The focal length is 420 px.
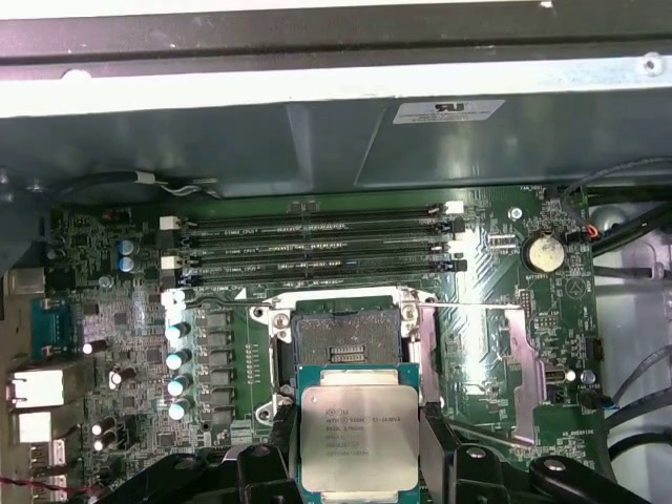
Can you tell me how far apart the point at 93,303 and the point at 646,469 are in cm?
33.2

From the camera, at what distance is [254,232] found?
0.747ft

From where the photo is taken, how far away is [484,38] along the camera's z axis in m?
0.081

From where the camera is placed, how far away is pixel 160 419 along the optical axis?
224mm

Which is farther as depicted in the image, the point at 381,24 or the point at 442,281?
the point at 442,281

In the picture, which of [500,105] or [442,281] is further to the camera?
[442,281]

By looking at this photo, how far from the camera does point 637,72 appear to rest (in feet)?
0.274

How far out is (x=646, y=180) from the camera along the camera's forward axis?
0.245 metres

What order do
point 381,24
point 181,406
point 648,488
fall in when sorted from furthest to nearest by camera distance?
point 648,488, point 181,406, point 381,24

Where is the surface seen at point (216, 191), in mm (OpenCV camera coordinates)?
(-63, -35, 223)

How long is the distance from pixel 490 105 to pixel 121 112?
0.096m

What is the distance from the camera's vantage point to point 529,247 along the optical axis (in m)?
0.229

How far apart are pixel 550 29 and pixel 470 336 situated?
0.178 meters

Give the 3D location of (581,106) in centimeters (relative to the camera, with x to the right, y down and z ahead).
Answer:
(7.5, -4.5, 12.4)

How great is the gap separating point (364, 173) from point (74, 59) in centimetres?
13.4

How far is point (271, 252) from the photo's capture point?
0.227 m

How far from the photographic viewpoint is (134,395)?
0.734 feet

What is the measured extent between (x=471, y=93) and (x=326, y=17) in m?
0.032

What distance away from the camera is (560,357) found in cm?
23.3

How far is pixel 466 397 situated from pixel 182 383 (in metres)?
0.154

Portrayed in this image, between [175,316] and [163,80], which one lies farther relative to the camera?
[175,316]

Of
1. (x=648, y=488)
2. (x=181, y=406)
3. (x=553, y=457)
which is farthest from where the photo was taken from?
(x=648, y=488)

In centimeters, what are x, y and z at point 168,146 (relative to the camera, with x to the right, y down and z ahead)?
(-5.8, -3.9, 14.6)
